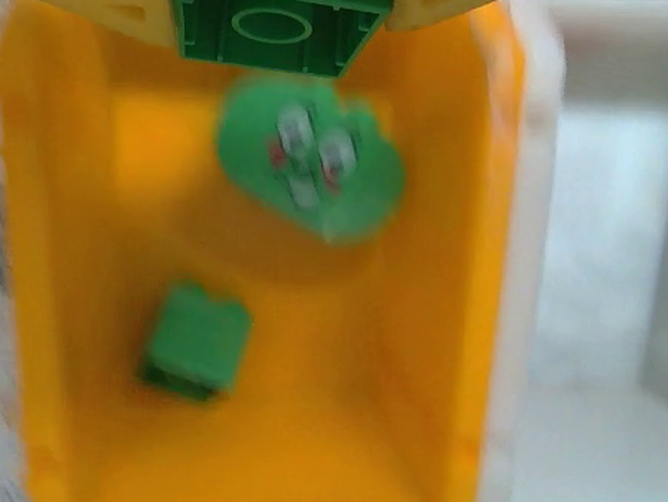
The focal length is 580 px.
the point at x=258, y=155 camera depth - 176 millimeters
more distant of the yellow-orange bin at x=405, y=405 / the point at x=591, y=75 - The point at x=591, y=75
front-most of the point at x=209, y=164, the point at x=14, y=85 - The point at x=14, y=85
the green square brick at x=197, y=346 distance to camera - 191 millimeters
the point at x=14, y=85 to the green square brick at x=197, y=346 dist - 101 millimeters
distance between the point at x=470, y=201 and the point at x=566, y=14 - 80 millimeters
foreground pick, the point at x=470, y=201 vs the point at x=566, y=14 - The point at x=470, y=201
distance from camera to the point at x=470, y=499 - 166 millimeters
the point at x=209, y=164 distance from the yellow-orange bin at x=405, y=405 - 106 millimeters
